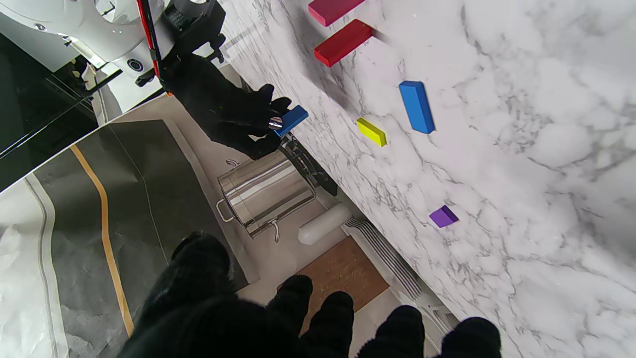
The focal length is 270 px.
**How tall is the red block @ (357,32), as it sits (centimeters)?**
4.2

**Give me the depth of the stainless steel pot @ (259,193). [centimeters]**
85.5

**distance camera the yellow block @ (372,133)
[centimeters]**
31.7

